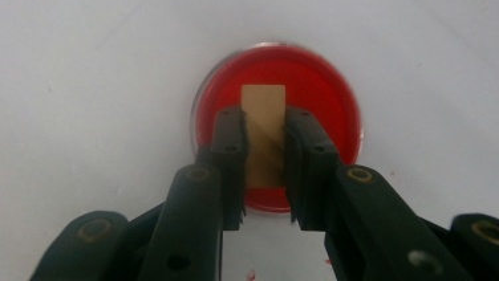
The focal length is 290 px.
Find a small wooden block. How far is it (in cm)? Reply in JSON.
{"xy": [263, 98], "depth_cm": 9.7}
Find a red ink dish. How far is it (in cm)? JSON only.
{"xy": [271, 64], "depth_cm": 13.4}
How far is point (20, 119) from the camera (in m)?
0.13
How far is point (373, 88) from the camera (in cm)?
15.3
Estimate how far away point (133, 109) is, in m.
0.14
